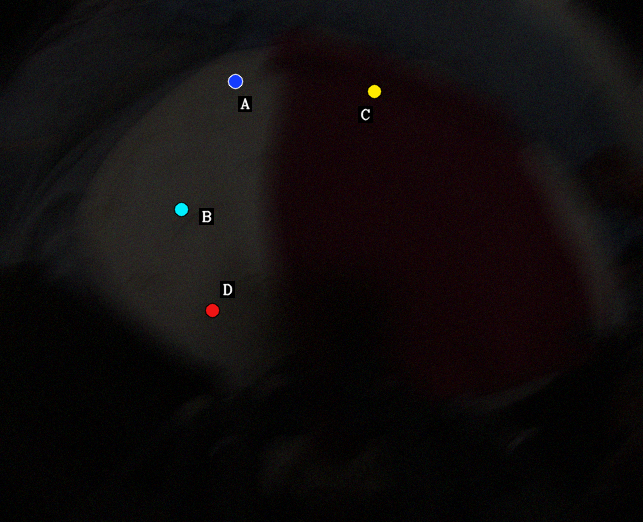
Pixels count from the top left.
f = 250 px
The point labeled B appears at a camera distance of 0.131 m.
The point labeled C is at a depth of 0.212 m.
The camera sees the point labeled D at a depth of 0.127 m.
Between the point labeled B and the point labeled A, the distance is 0.183 m.
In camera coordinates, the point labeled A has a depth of 0.196 m.
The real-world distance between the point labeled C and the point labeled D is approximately 0.262 m.
